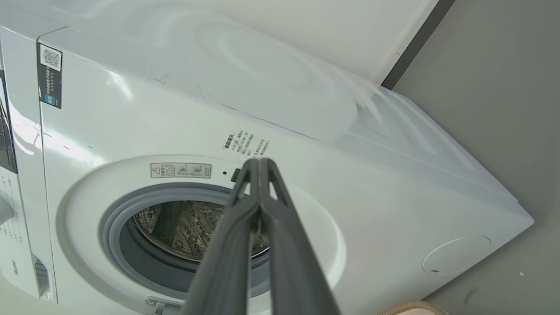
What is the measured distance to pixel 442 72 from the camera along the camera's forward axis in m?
0.746

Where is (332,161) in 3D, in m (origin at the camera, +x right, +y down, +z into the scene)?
(0.063, 0.005, 0.328)

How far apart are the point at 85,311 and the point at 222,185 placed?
50.8cm

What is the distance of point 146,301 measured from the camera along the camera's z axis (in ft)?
1.818

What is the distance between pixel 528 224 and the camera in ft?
1.440

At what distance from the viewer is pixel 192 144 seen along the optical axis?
0.984 ft

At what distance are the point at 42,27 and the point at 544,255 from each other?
2.425 ft

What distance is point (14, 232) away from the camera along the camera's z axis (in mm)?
392

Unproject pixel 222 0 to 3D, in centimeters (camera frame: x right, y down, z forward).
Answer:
(-17.0, -46.6, 75.3)

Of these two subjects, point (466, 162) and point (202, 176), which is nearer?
point (202, 176)

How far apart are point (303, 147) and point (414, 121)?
43.1 centimetres

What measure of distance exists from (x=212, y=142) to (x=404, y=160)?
26.9 centimetres

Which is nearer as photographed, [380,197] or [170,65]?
[170,65]

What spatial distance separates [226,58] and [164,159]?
187 mm

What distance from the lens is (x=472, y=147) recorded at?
604 millimetres

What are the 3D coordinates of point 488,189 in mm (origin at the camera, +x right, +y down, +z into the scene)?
(349, 54, 462)

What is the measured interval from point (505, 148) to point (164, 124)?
0.622 meters

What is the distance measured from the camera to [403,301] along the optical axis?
56.3 cm

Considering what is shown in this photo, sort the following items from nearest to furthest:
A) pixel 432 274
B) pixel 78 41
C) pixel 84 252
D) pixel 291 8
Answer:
1. pixel 78 41
2. pixel 84 252
3. pixel 432 274
4. pixel 291 8

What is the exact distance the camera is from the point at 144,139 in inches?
11.53

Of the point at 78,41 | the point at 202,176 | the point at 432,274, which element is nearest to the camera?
the point at 78,41

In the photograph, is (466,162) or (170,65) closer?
(170,65)

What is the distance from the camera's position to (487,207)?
404 mm
